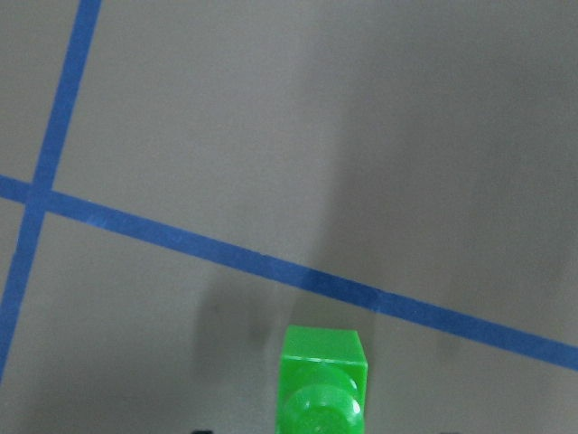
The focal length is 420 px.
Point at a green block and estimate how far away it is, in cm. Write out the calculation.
Position in the image: (323, 363)
Edge pixels: (279, 379), (366, 384)
Size in the image = √((366 - 279)² + (384 - 379)²) = 87 px
True size ≈ 3.1 cm
Distance from the camera = focal length · true size / size in the image = 420 · 3.1 / 87 = 15.0 cm
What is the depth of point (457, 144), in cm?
18.0
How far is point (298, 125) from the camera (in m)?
0.183
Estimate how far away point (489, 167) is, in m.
0.180
